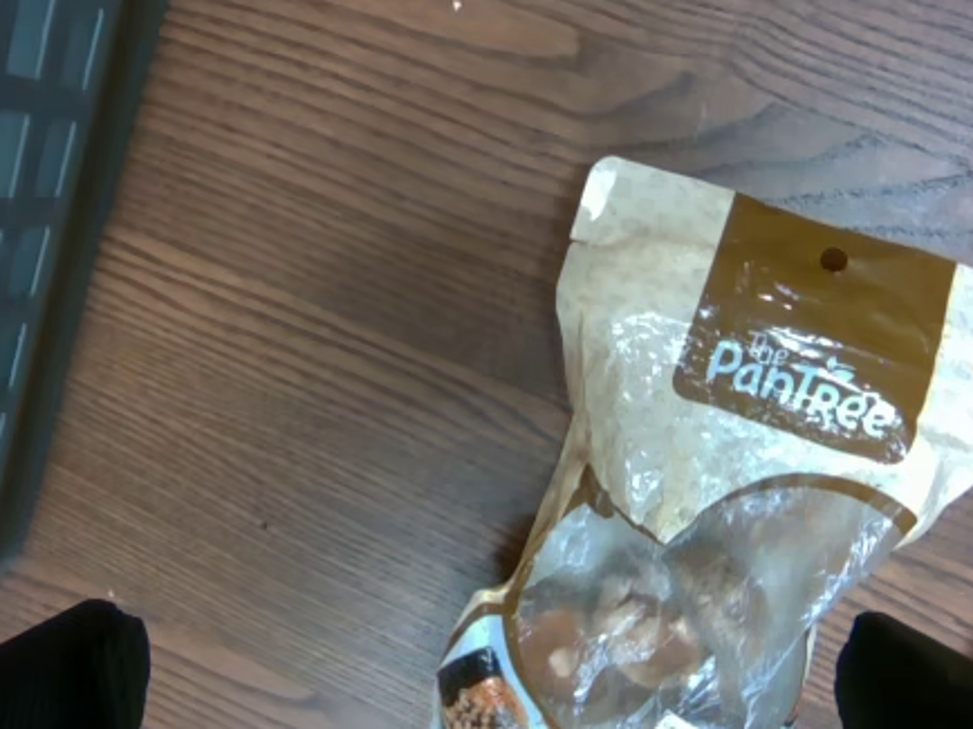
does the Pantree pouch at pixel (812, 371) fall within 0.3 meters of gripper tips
Yes.
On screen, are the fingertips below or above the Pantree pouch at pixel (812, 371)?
Below.
